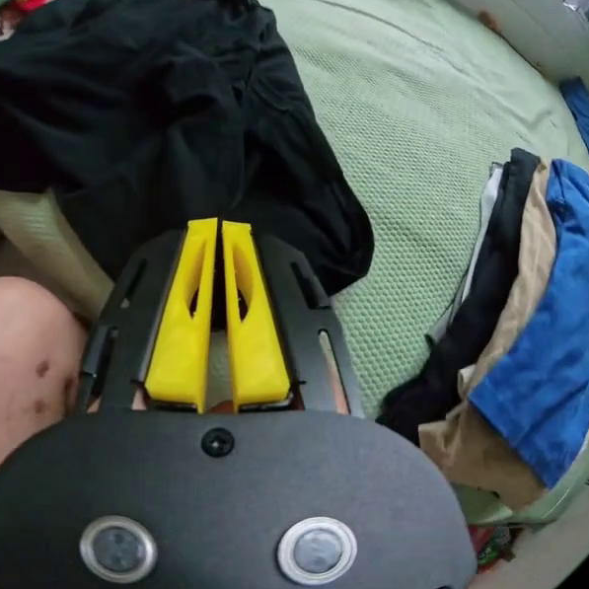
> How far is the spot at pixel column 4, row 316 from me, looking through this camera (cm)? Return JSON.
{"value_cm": 13.0}
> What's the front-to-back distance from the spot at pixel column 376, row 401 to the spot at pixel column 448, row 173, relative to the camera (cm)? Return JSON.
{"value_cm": 6.4}
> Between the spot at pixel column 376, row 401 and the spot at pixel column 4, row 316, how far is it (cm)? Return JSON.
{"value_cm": 29.9}
